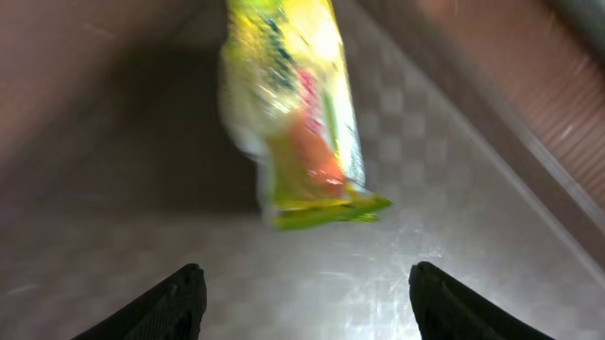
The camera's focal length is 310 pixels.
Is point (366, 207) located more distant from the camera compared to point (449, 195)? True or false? false
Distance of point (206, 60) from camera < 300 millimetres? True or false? true
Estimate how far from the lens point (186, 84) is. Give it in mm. 149 millimetres
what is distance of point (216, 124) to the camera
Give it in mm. 150 millimetres
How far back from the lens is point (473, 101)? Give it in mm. 153 millimetres
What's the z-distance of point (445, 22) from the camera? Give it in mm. 154 millimetres
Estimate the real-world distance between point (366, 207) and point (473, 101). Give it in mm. 80 millimetres
